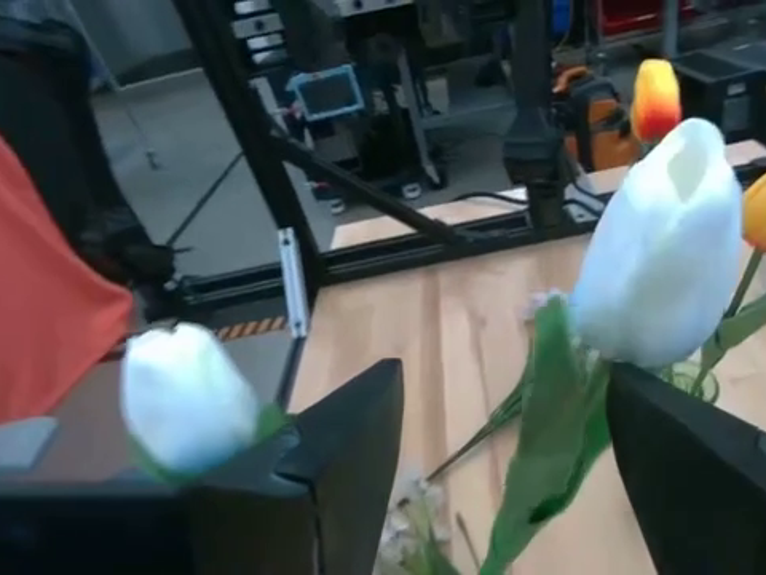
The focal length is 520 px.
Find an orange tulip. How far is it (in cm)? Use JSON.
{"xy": [655, 98], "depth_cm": 29.2}
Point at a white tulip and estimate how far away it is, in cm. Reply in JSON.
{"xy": [658, 277], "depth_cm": 10.0}
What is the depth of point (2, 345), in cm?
189.9
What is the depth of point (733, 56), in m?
2.200
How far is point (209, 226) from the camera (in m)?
3.155
